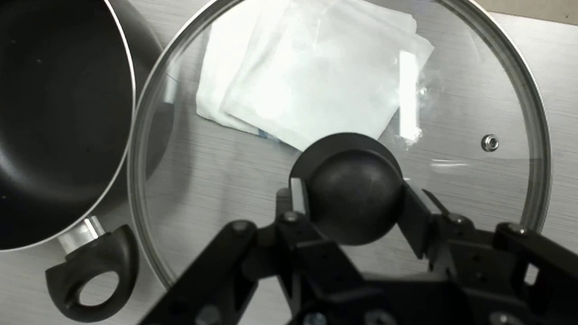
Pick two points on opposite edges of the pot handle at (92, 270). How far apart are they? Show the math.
True size ≈ 5.7 cm
Opposite edges: (63, 262), (135, 282)
Apparent size = √((135 - 63)² + (282 - 262)²) = 75 px
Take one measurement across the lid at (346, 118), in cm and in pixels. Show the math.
True size ≈ 23.6 cm
Opposite edges: (129, 152), (537, 90)
Apparent size = √((537 - 129)² + (152 - 90)²) = 413 px
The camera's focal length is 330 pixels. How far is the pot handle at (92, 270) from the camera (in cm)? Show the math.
Distance from the camera = focal length × true size / apparent size = 330 × 5.7 / 75 = 25.1 cm
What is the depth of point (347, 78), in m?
0.307
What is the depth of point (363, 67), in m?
0.305
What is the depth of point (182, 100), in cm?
33.3
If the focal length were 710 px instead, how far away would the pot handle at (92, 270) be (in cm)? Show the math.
Distance from the camera = focal length × true size / apparent size = 710 × 5.7 / 75 = 54.0 cm
